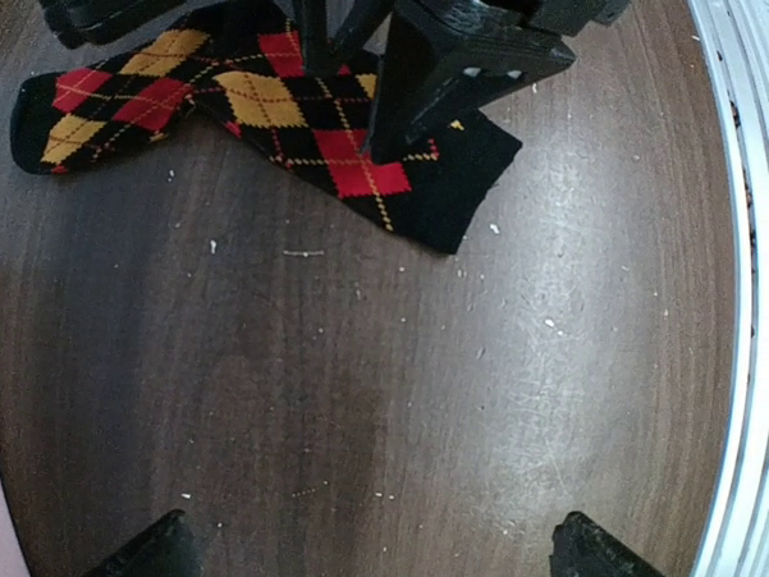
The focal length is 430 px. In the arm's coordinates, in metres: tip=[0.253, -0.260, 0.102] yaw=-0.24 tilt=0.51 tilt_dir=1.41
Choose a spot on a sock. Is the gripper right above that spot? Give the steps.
Sock: at (227, 63)
Going straight down, the gripper lands at: (383, 457)
Gap right in the image ~ -0.082 m
Gap up in the image ~ 0.195 m
Image right, in the arm's axes = (cos(yaw), sin(yaw)) = (cos(-0.24), sin(-0.24)) = (0.971, -0.238)
Image up, in the arm's axes = (-sin(yaw), cos(yaw)) = (0.238, 0.971)
Move = gap right * image right + gap up * image up = -0.082 * (0.971, -0.238) + 0.195 * (0.238, 0.971) = (-0.033, 0.209) m
Goal = tip + move = (0.253, -0.260) + (-0.033, 0.209) = (0.220, -0.051) m
Distance to move = sqrt((-0.033)**2 + 0.209**2) = 0.212 m
Lined up (within 0.02 m)? 0.212 >= 0.02, so no
